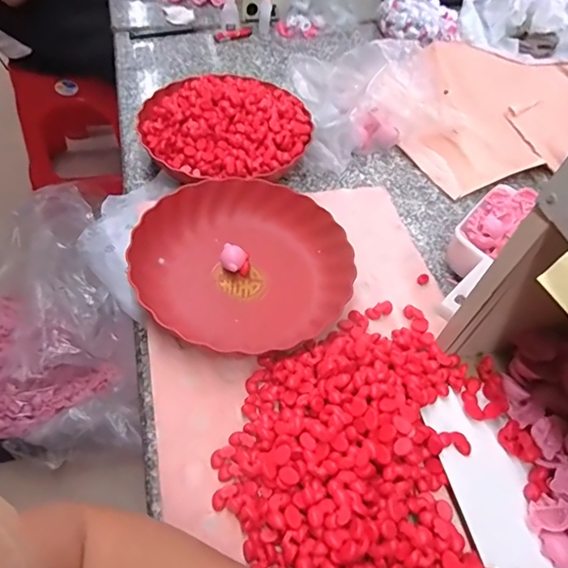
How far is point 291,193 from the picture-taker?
570 millimetres

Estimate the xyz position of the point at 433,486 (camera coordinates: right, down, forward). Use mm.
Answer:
(135, 184, 410)

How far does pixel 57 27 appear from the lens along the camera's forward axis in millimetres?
1172

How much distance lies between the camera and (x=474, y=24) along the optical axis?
3.067 feet

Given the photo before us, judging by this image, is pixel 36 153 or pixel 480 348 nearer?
pixel 480 348

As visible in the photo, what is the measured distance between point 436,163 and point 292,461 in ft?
1.61

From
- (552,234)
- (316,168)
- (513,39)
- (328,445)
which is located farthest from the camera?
(513,39)

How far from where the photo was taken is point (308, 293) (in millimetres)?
528

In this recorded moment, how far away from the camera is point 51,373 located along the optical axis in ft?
3.29

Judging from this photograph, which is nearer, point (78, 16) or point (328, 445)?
point (328, 445)

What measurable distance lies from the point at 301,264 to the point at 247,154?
0.17 metres

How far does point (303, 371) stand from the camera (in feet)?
1.45

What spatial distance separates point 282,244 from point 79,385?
74.2 cm

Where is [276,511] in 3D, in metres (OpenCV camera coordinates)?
(-0.006, 0.186, 0.362)

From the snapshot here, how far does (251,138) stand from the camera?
23.90 inches

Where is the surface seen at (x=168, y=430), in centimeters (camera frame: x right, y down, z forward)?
(-11.0, 14.0, 42.0)

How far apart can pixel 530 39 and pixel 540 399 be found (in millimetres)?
828

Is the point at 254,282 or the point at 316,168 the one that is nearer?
the point at 254,282

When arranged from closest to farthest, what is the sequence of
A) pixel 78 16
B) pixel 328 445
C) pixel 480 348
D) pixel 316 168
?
pixel 328 445, pixel 480 348, pixel 316 168, pixel 78 16

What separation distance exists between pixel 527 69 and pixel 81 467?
1223mm

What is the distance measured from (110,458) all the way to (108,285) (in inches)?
23.54

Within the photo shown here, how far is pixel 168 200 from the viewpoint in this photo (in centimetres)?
53.9

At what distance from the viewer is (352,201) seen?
0.65 m
